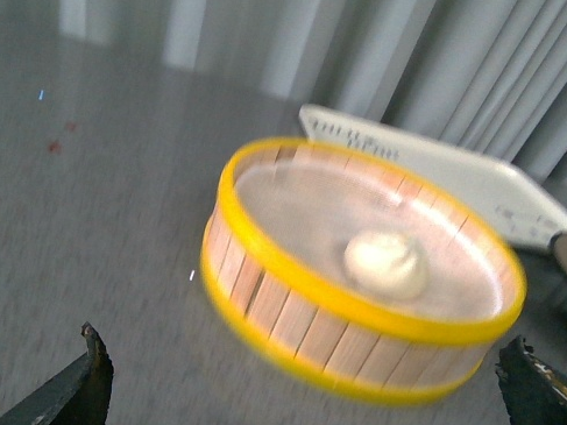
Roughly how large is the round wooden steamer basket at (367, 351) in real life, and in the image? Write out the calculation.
Actual span ≈ 17.9 cm
Opposite edges: (217, 203), (490, 345)
Span in the image = √((490 − 217)² + (345 − 203)²) = 308 px
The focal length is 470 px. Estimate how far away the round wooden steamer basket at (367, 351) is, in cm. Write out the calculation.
Distance from the camera = focal length × actual span / span in the image = 470 × 17.9 / 308 = 27.3 cm
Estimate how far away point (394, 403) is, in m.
0.272
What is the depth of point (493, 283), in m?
0.342
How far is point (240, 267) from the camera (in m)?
0.267
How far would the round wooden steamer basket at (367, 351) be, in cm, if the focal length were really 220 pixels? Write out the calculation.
Distance from the camera = focal length × actual span / span in the image = 220 × 17.9 / 308 = 12.8 cm
